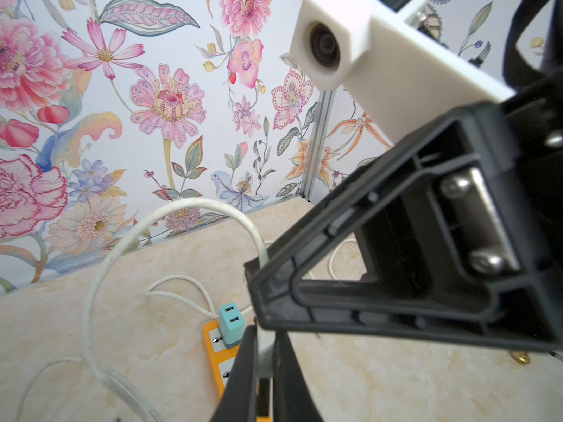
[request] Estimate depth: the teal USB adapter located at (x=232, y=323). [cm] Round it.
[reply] 33 centimeters
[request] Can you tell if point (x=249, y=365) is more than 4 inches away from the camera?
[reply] no
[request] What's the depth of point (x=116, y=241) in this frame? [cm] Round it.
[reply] 50 centimeters
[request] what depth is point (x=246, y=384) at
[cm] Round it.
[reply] 7 centimeters
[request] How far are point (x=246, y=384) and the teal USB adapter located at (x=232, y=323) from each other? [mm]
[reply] 292 millimeters
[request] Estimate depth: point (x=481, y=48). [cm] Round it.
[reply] 50 centimeters
